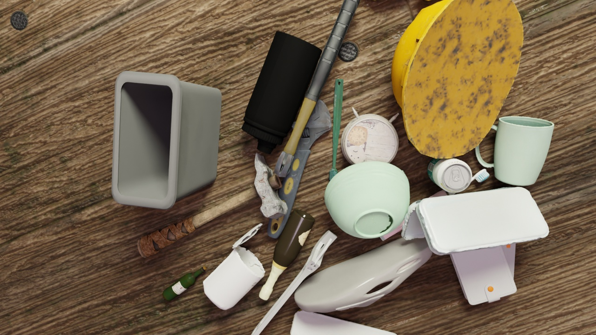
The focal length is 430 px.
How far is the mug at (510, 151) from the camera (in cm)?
72.6
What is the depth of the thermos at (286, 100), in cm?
74.7
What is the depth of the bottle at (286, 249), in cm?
80.5
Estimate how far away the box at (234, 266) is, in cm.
79.9
